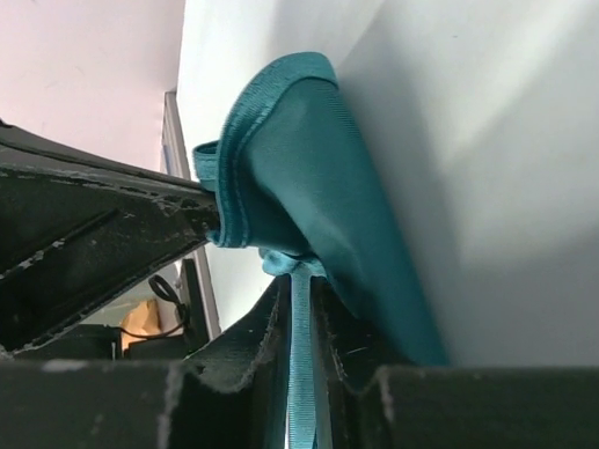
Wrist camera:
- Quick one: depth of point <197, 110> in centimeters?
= 39.3
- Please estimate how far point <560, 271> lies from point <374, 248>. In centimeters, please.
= 4.3
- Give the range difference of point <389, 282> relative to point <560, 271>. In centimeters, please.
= 2.4
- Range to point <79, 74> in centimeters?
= 47.7
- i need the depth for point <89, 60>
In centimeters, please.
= 46.6
